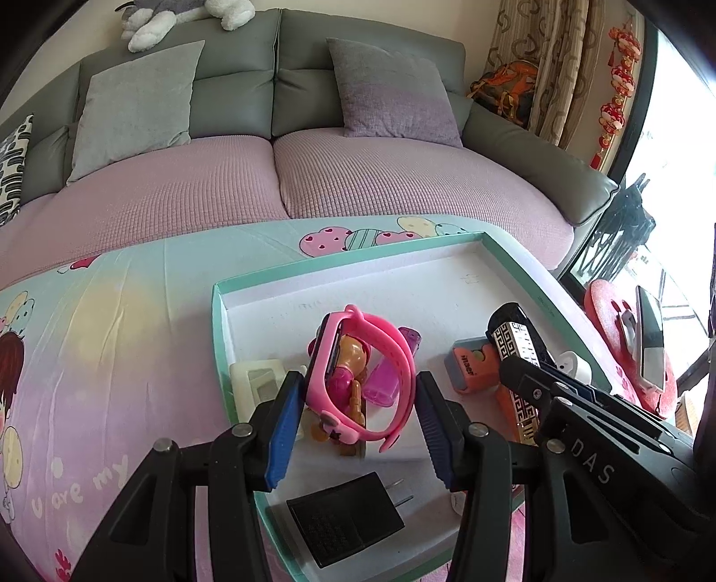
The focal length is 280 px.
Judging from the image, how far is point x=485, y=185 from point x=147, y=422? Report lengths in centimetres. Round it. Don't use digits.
Sixty-nine centimetres
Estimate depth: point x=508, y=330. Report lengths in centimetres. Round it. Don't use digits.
Sixteen centimetres
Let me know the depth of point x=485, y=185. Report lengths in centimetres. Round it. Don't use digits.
Fifty-three centimetres
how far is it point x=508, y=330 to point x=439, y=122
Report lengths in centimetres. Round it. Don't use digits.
Eighty-one centimetres
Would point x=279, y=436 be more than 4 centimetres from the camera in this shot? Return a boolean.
True
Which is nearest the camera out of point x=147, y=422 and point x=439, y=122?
Point x=147, y=422
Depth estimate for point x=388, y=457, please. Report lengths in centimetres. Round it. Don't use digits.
Fifteen centimetres
